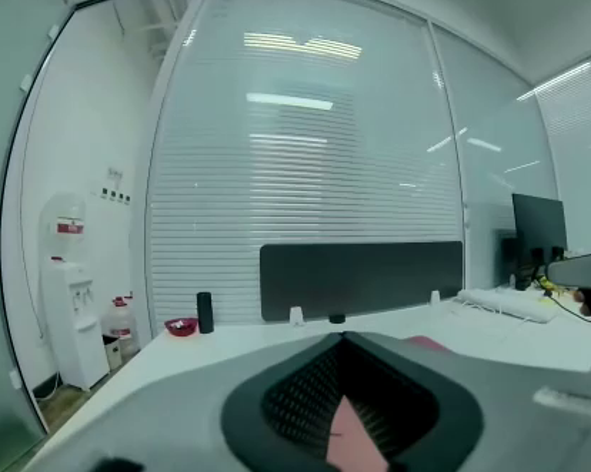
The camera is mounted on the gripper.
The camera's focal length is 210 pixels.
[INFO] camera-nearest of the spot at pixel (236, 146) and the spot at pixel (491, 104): The spot at pixel (236, 146)
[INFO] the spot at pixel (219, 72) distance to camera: 68.3 centimeters
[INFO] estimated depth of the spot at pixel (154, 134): 64.9 centimeters
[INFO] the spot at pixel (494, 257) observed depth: 78.6 centimeters
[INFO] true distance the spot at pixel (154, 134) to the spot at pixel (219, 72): 32.4 centimeters
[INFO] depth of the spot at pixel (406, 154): 74.4 centimeters
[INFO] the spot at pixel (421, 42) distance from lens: 78.2 centimeters
